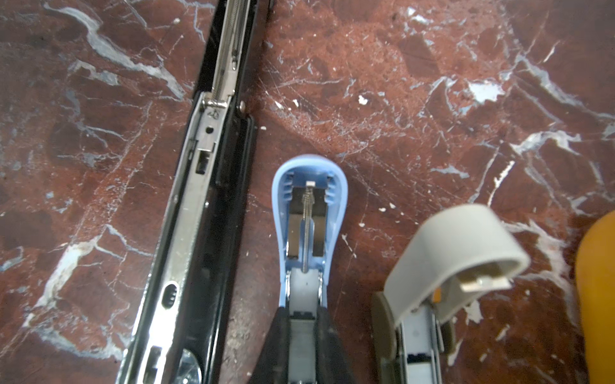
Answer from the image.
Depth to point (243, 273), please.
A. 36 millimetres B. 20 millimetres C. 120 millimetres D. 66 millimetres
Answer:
C
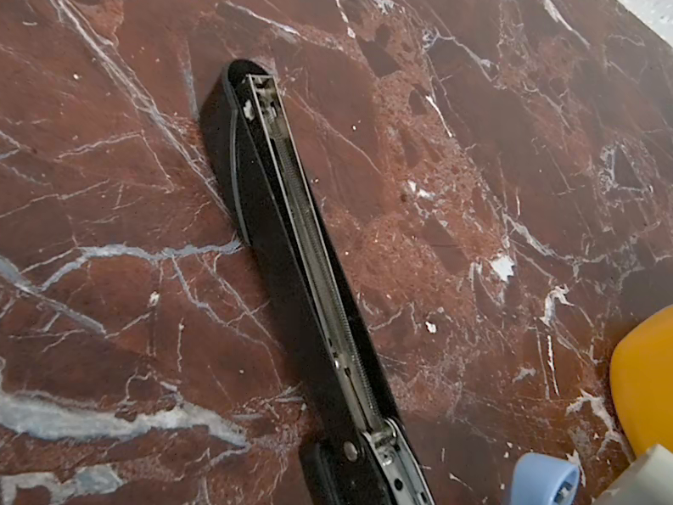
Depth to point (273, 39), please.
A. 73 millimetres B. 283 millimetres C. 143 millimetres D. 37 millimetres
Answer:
B
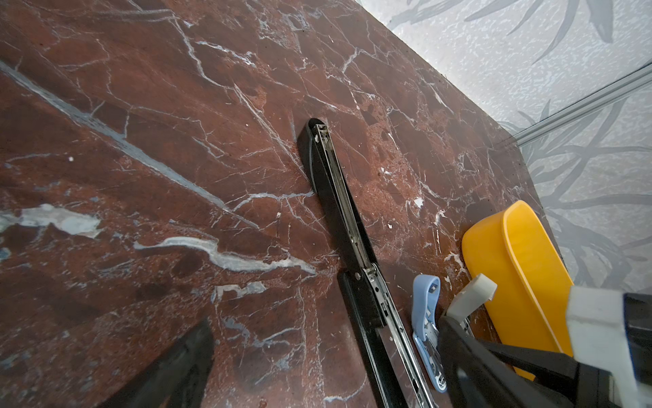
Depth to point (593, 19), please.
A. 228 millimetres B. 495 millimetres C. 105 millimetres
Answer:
B
